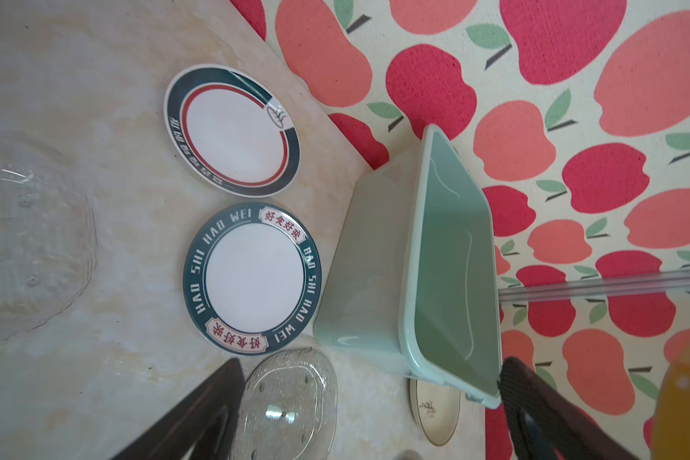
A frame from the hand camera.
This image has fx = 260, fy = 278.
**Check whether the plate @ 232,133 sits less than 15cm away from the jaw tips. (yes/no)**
no

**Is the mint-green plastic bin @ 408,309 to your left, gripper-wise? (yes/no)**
no

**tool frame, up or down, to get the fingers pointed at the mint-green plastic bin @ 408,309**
down

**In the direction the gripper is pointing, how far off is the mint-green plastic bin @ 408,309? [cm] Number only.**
14.4

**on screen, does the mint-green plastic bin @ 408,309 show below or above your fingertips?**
above

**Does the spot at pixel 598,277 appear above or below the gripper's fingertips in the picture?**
above

